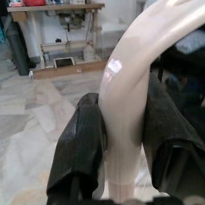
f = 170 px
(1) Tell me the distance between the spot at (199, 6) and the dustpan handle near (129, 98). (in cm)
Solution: Roughly 6.0 cm
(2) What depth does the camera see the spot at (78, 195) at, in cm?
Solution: Roughly 8.0 cm
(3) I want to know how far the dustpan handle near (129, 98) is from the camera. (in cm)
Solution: Roughly 6.5 cm
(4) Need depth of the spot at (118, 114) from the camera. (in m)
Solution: Roughly 0.068 m
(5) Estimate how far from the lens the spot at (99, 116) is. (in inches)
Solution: Roughly 2.8 in
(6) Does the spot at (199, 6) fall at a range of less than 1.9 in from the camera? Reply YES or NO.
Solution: NO
